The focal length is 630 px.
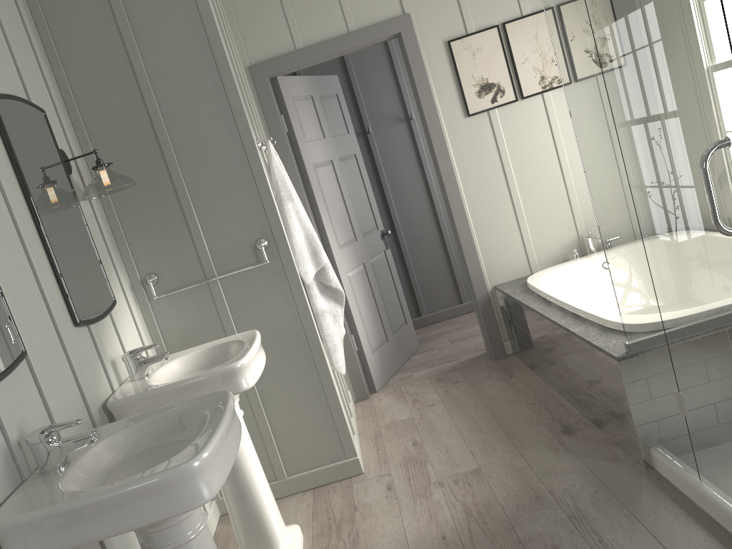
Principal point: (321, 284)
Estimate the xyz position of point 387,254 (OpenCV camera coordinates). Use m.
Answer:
(0.48, -0.22, 4.65)

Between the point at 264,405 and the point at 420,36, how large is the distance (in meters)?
2.35

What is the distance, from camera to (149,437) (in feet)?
6.14

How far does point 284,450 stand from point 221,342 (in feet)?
2.40

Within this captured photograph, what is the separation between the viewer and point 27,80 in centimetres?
247

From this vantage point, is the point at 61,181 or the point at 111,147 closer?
the point at 61,181

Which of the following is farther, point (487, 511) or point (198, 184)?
point (198, 184)

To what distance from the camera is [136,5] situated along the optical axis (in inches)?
109

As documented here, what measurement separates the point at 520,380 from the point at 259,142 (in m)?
1.97

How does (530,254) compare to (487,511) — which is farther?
(530,254)

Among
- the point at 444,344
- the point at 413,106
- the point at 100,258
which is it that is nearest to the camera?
the point at 100,258

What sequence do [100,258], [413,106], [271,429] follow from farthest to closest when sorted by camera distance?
1. [413,106]
2. [271,429]
3. [100,258]

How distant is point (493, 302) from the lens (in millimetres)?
4013

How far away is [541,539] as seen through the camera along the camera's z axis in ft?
7.23

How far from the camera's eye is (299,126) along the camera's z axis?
3951 mm

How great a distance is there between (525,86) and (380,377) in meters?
2.04

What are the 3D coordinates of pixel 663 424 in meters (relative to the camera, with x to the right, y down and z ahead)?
(1.22, 0.50, 2.25)

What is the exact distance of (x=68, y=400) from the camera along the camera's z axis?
2.04 metres

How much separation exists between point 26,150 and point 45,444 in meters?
1.13

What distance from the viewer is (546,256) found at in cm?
398

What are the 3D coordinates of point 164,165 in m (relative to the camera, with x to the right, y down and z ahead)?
(-0.72, -0.54, 2.88)

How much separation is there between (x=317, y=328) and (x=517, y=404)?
1160 millimetres

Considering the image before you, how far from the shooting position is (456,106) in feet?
12.6
